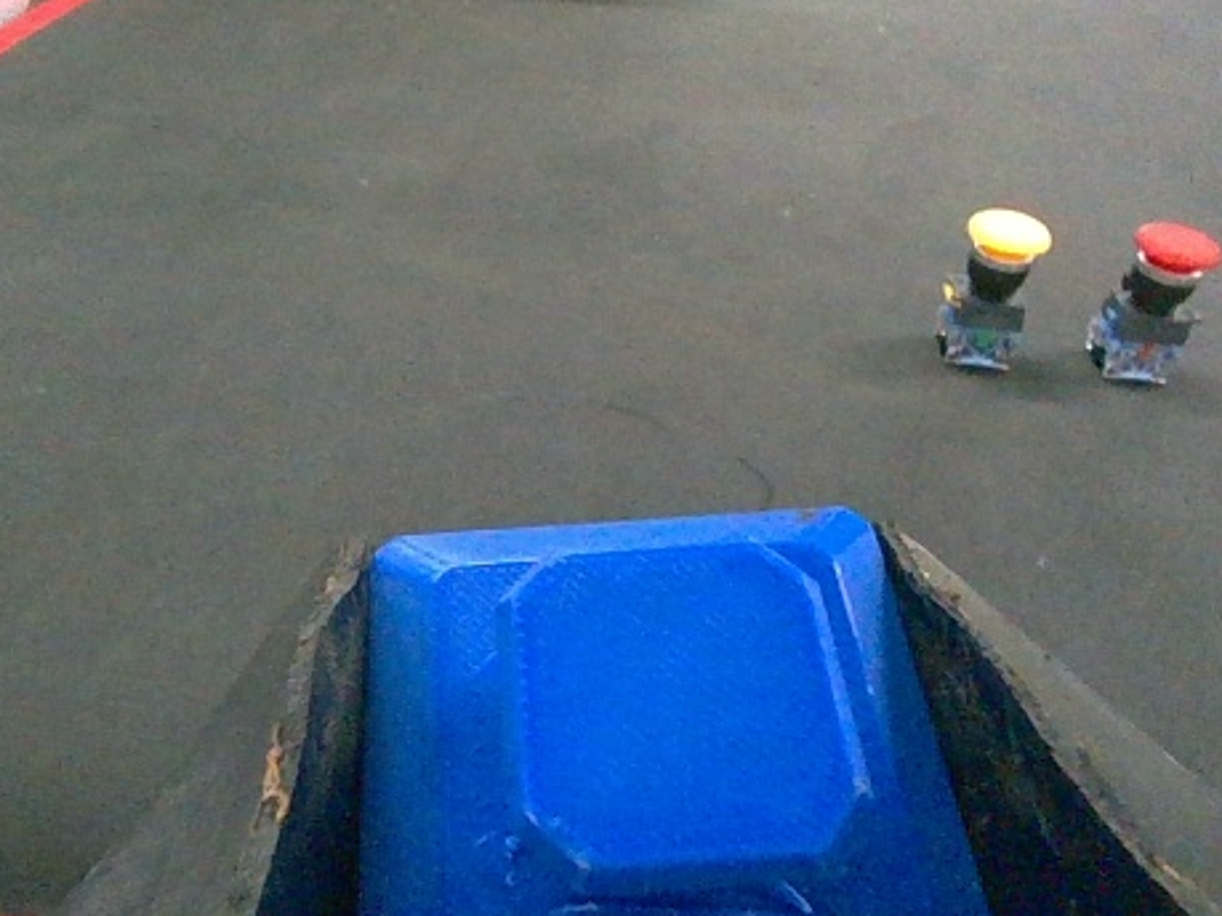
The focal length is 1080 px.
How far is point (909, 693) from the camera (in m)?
0.086
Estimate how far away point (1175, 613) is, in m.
0.436
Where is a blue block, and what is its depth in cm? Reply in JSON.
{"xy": [653, 741], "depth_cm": 7.5}
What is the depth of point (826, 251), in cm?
67.3
